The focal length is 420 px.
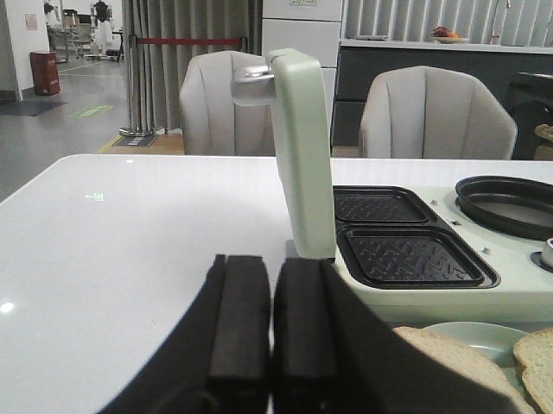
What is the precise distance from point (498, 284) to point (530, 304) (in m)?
0.031

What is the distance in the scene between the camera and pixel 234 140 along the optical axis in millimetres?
1763

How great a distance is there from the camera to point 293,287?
99mm

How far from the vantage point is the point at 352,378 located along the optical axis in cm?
7.3

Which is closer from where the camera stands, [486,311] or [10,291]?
[486,311]

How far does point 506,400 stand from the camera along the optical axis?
64 millimetres

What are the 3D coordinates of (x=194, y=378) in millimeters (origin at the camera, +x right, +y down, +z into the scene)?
(-14, 31, 70)

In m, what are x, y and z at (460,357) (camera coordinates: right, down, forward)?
(0.156, 0.145, 0.364)

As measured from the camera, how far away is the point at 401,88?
1379 mm

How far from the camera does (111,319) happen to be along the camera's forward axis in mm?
402

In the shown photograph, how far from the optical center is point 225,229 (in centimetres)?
58.5

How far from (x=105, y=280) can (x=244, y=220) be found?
21.4 cm

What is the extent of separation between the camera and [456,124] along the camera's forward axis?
4.508 feet

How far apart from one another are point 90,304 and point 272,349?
1.284 feet

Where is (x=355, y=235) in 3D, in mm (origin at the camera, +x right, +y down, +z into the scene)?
(85, 51, 461)

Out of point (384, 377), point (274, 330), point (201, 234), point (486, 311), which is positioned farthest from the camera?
point (201, 234)

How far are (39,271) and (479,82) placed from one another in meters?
1.344

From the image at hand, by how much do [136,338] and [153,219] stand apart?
0.249 metres

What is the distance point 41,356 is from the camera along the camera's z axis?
354 millimetres

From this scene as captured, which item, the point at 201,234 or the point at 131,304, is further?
the point at 201,234

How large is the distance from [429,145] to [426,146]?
1.1 cm

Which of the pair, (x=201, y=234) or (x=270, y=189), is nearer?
(x=201, y=234)

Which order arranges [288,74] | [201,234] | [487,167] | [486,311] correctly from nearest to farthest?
[288,74] < [486,311] < [201,234] < [487,167]
